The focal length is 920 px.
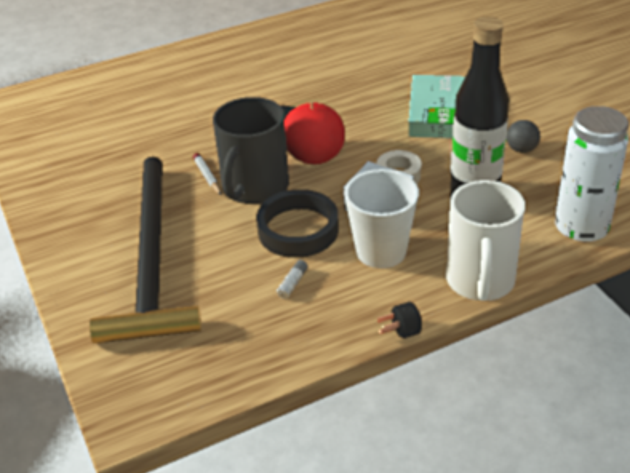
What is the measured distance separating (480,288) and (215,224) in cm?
33.8

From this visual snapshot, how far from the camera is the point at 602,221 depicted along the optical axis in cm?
101.1

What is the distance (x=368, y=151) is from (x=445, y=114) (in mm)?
112

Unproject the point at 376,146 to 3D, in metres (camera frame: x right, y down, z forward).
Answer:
(0.080, -0.117, 1.192)

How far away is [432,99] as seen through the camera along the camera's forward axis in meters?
1.220

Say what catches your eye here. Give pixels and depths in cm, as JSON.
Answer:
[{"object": "jar", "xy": [592, 173], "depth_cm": 96.6}, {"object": "hammer", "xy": [147, 277], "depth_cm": 99.0}, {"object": "bottle", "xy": [480, 111], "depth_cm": 99.3}]

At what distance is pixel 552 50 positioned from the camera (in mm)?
1352

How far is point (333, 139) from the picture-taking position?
112.6 cm

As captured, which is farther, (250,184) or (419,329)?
(250,184)

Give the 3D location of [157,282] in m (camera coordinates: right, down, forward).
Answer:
(-0.169, 0.049, 0.993)

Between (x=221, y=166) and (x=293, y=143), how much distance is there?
9.5 centimetres

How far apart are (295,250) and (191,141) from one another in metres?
0.275

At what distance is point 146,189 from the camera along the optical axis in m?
1.107

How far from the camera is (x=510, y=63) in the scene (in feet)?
4.364

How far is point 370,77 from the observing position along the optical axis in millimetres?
1318

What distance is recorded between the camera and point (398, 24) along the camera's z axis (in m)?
1.431
